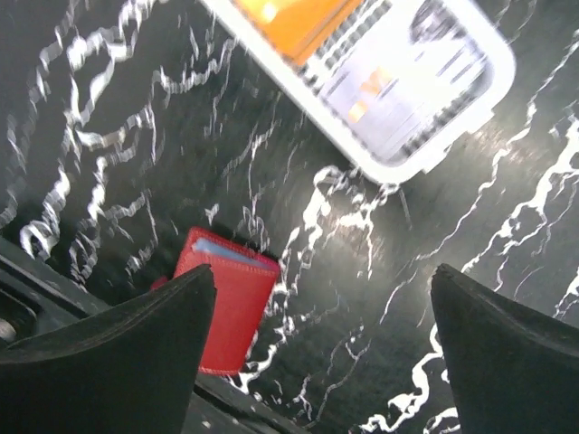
| fingertip distance (the red card holder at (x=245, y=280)) | 6 in |
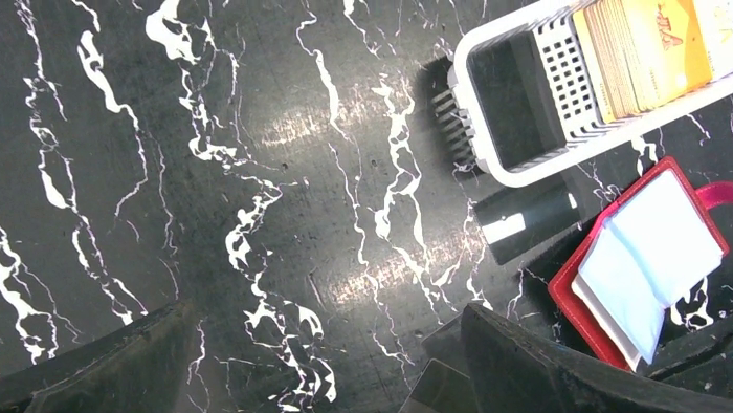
| fingertip distance (the red card holder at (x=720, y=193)) | 15 in |
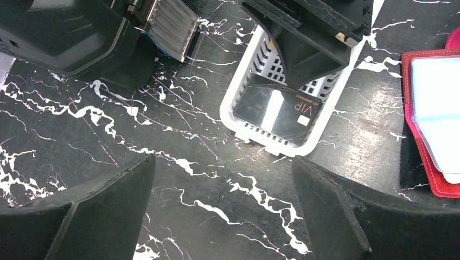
| fingertip distance (the dark card) | 6 in |
